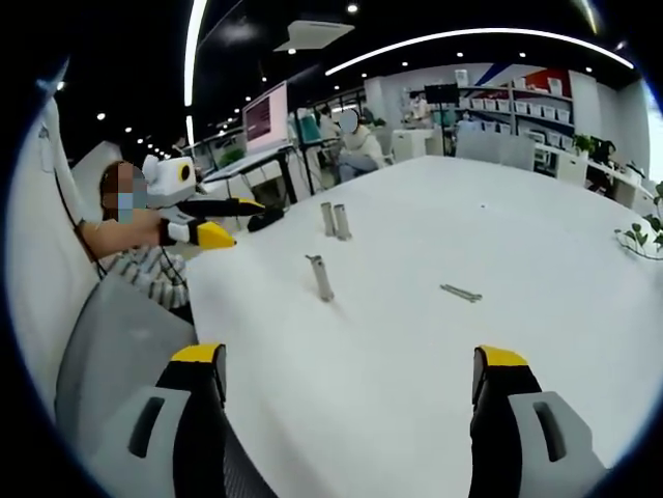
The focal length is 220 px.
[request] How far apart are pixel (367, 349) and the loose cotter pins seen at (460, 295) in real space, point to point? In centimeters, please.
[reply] 13.3
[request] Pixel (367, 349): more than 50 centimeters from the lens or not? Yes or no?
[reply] No.
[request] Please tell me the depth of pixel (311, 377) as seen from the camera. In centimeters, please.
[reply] 19.0
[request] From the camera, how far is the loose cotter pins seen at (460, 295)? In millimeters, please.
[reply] 240
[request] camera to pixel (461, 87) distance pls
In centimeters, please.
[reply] 353.7
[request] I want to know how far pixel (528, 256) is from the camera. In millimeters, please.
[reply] 260
